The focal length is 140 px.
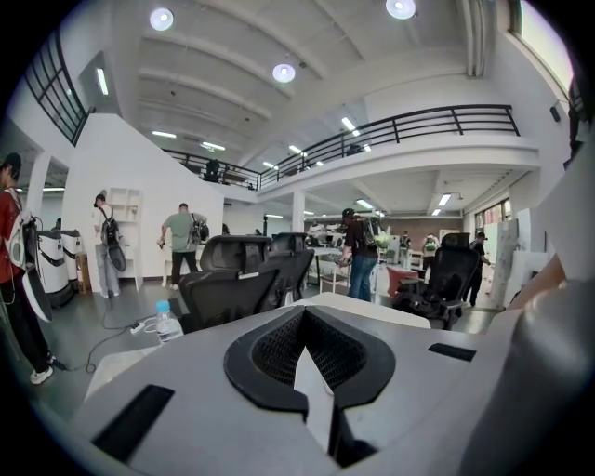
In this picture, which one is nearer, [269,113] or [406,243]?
[269,113]

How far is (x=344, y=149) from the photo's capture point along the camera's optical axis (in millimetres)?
3056

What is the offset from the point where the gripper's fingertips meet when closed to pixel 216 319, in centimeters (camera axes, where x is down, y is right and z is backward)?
(35.8, -42.9, -47.6)

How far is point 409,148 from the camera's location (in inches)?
70.85

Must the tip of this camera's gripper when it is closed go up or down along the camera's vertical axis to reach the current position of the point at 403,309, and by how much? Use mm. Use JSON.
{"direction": "down", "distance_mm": 571}

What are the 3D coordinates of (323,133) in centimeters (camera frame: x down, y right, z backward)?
(-424.2, 97.0, -489.1)

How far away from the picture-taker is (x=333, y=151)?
124.95 inches

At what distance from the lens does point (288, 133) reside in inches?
167.91

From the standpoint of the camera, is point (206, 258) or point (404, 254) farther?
point (404, 254)

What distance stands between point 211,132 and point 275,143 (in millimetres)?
2878

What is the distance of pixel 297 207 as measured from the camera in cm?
368.7

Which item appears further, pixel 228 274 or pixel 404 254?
pixel 404 254

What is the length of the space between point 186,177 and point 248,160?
3.906 m

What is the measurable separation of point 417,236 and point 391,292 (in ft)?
14.926

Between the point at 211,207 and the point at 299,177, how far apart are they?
233.4cm

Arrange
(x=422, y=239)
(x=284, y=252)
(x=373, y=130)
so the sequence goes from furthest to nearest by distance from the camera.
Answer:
(x=422, y=239) > (x=373, y=130) > (x=284, y=252)

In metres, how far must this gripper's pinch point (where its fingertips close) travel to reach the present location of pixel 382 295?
3.080

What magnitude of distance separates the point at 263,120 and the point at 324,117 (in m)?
2.340

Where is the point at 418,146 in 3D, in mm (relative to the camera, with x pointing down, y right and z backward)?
(-1541, 1999, -1687)

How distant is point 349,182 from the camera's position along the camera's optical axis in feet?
9.680

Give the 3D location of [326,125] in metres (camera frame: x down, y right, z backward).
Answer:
(-4.277, 1.019, -4.483)

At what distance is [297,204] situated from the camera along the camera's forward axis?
3.672 meters

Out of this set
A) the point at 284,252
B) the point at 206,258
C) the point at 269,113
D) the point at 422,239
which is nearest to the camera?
the point at 206,258

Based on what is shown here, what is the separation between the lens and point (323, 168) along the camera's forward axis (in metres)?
2.994

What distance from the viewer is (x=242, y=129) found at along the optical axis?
4.752 metres

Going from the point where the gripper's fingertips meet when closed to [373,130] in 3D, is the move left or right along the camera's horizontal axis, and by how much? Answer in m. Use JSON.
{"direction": "right", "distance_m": 1.580}

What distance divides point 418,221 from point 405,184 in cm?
301.5
